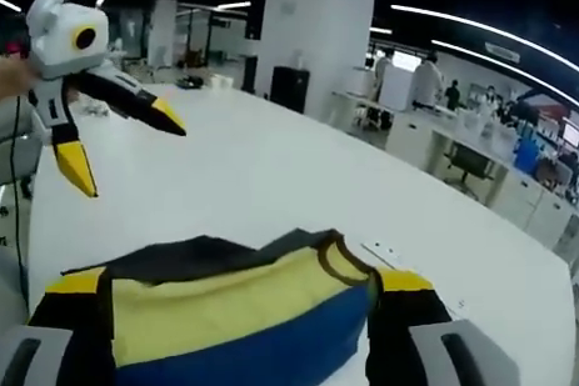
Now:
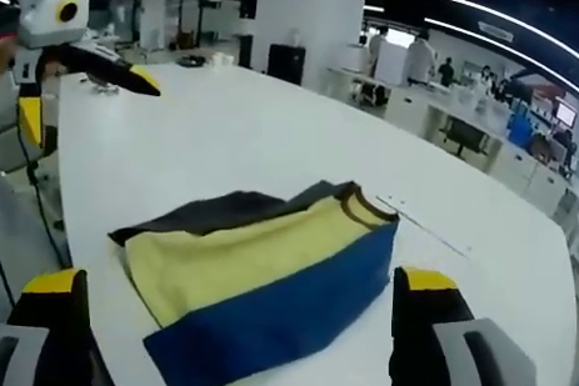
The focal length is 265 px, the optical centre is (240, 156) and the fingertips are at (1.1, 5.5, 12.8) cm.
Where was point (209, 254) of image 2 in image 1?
[158, 305]
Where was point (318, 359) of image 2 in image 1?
out of view
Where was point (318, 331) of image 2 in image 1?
out of view
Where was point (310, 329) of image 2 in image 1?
out of view
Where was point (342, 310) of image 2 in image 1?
[299, 376]
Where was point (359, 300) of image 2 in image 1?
[323, 366]
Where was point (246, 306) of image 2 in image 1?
[191, 366]
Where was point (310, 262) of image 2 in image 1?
[271, 323]
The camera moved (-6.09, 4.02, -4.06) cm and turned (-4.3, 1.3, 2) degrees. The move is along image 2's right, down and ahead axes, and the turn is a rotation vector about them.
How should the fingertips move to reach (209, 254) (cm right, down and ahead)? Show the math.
Same point in image 1: (158, 305)
Lens distortion: too large to triangulate
Estimated depth ≈ 34.6 cm
Right of the camera ≈ -4.2 cm
Down from the camera ≈ 13.5 cm
From the fingertips = (right, down, depth) − fingertips = (-4.2, 13.5, 34.6) − (1.1, 5.5, 12.8) = (-5.3, 8.0, 21.8) cm
Between the fingers? no
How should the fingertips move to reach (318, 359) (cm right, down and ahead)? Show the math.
Same point in image 1: out of view, so can't triangulate
Estimated depth ≈ 22.4 cm
Right of the camera ≈ 8.8 cm
Down from the camera ≈ 22.9 cm
From the fingertips = (right, down, depth) − fingertips = (8.8, 22.9, 22.4) − (1.1, 5.5, 12.8) = (7.7, 17.4, 9.6) cm
Between the fingers? no
